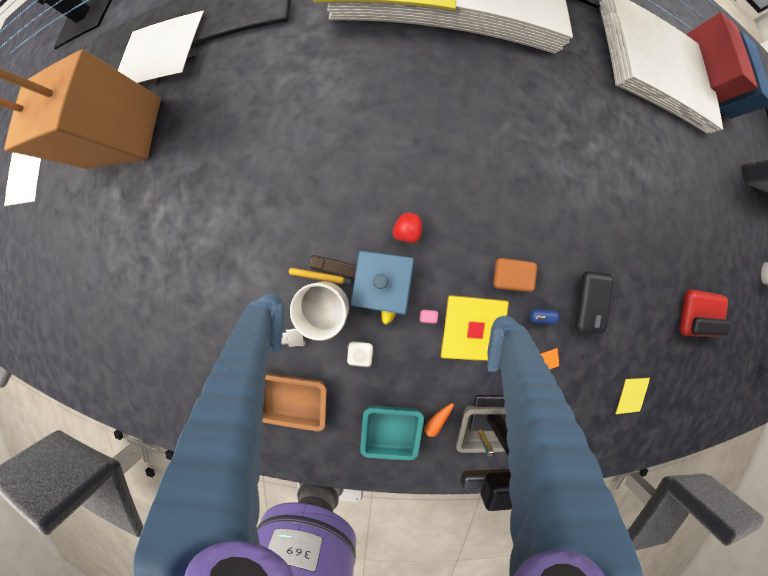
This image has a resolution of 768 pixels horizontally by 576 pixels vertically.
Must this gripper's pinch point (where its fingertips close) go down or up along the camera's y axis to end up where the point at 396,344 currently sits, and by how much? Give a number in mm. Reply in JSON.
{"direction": "down", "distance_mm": 75}

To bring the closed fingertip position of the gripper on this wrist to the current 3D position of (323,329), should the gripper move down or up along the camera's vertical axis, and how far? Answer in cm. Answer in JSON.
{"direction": "down", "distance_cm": 4.4}

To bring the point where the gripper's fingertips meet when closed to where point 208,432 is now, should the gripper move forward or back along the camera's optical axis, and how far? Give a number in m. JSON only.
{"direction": "back", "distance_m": 0.222}

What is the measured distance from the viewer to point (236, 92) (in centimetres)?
60.2

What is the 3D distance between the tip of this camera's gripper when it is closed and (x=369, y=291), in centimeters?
32.6

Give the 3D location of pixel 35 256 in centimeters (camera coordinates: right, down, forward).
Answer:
(-115.1, -10.4, 64.1)

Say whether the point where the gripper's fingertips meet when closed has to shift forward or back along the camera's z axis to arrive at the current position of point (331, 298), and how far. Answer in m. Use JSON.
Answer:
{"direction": "forward", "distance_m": 0.348}

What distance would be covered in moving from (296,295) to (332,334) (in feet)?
0.316

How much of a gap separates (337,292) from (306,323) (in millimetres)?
105

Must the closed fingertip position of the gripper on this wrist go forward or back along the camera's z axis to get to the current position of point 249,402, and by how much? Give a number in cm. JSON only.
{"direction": "back", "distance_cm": 19.6}

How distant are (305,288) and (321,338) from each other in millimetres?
96

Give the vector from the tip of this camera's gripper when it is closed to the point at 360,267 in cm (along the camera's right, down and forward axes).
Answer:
(-4.8, -7.9, 32.8)

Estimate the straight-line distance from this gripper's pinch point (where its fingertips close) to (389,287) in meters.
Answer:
0.319

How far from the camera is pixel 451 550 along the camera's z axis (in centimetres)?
156.9

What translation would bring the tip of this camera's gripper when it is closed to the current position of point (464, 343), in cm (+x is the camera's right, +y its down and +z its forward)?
(16.2, 7.4, 35.2)

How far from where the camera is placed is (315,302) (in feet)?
2.132

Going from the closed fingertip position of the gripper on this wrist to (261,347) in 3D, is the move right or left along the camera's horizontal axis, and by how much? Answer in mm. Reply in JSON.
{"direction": "left", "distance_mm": 70}

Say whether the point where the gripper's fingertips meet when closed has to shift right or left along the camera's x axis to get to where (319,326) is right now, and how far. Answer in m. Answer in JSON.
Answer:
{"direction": "left", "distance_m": 0.134}

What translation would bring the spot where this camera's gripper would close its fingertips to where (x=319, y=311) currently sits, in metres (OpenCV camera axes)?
(-0.132, 0.008, 0.351)

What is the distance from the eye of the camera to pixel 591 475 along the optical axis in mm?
69
